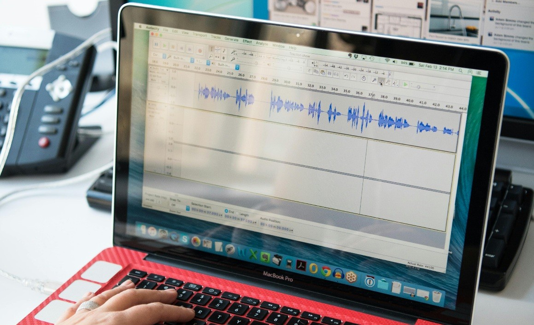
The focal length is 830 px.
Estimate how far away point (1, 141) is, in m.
0.888
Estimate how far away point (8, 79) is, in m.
0.950
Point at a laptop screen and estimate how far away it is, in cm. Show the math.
Pixel: (303, 159)
Edges: (119, 106), (484, 205)
Size in pixels = sqrt((484 - 119)^2 + (205 - 106)^2) = 378 px
Actual size: about 30.8 cm
Distance from the camera = focal length * actual size / size in pixels = 830 * 30.8 / 378 = 67.6 cm
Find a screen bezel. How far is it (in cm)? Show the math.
Pixel: (319, 42)
Edges: (118, 87), (489, 188)
Size in pixels = sqrt((489 - 118)^2 + (188 - 87)^2) = 385 px
Actual size: about 30.6 cm
Distance from the camera = focal length * actual size / size in pixels = 830 * 30.6 / 385 = 66.0 cm
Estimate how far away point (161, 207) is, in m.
0.726
